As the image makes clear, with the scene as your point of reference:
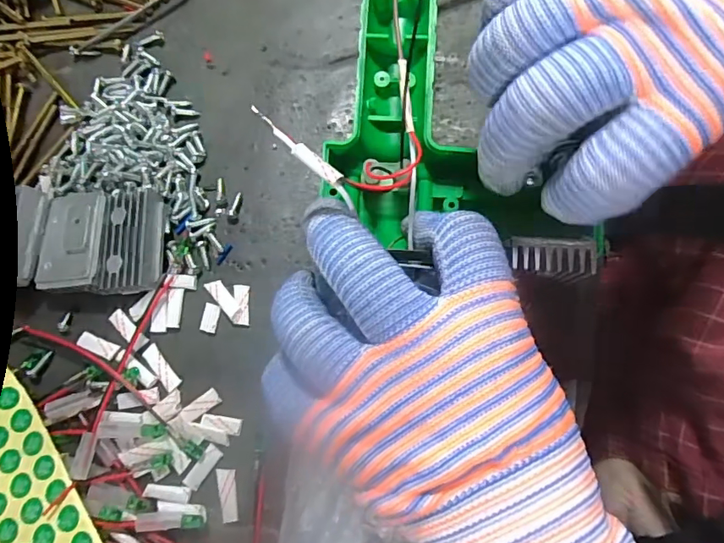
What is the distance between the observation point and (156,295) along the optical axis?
0.228m

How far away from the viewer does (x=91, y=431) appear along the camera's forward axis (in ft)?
0.685

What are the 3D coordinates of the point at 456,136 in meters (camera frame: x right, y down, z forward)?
(0.046, -0.066, 0.240)

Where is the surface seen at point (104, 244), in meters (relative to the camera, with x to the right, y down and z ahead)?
(-0.118, -0.013, 0.224)

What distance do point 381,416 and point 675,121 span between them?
0.396 ft

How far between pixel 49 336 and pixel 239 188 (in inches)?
4.35

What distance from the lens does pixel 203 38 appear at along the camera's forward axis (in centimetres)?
26.5

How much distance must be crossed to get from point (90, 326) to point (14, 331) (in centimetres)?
3.6

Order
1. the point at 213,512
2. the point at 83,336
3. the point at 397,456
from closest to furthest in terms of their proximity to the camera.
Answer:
the point at 397,456
the point at 213,512
the point at 83,336

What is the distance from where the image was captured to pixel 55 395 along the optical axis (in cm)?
22.0

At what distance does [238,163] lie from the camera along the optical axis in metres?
0.247

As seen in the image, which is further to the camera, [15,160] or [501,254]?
[15,160]

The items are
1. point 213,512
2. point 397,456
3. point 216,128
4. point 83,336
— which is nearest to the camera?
point 397,456

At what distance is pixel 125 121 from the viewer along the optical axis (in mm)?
248

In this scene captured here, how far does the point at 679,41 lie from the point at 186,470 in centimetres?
23.4

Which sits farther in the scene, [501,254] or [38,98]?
[38,98]

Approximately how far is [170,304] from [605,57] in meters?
0.196

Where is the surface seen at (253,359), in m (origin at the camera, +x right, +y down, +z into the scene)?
(-0.049, 0.040, 0.220)

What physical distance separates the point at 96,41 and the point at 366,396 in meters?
0.246

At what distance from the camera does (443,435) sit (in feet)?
0.488

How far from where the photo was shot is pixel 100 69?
0.859 ft

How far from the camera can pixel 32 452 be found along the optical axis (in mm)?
207
